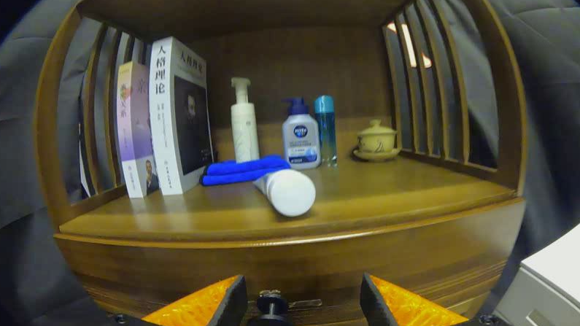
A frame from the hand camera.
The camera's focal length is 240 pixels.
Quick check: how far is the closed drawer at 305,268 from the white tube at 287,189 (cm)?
7.1
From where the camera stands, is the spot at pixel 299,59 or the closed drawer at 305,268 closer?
closed drawer at 305,268
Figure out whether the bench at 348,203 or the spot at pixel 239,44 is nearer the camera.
bench at 348,203
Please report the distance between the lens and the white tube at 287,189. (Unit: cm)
18.6
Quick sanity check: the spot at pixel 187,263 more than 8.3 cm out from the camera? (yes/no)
yes
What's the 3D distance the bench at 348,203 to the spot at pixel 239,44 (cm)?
48.3
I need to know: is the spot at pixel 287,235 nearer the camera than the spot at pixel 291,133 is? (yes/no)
yes
